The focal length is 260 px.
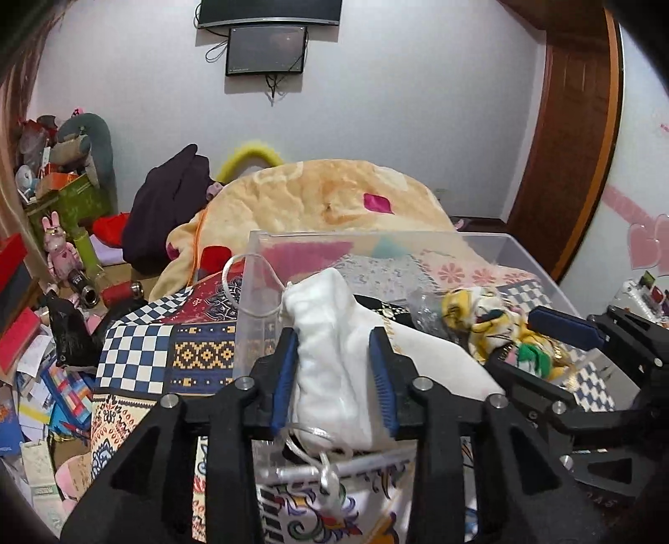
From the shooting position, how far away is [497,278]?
25.0 centimetres

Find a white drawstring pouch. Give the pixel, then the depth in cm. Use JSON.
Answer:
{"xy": [330, 347], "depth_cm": 10.3}

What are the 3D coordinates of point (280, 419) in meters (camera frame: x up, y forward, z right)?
(-0.045, 0.068, -0.017)

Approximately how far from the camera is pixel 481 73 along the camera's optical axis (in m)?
1.19

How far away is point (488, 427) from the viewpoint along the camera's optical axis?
0.179 feet

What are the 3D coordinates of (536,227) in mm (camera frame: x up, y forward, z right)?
(365, 1660, 1707)

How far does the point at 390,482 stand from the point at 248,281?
0.16 metres

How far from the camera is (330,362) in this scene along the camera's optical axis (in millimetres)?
98

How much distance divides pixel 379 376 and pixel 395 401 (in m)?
0.02

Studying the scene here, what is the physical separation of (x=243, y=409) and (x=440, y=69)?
1.86 metres

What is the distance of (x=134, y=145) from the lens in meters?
1.02

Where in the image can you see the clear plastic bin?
(527, 250)

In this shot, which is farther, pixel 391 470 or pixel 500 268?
pixel 500 268

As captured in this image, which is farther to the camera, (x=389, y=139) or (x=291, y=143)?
(x=389, y=139)

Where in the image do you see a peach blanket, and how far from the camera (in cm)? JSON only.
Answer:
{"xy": [334, 196], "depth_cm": 68.0}

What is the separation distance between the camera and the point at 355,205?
0.67 metres

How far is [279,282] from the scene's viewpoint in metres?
0.21

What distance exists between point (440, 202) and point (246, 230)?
169.0 cm

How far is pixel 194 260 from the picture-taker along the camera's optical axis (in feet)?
1.60

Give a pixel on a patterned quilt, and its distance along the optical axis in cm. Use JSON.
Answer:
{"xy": [138, 351], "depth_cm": 17.2}

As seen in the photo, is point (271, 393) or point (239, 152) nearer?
point (271, 393)
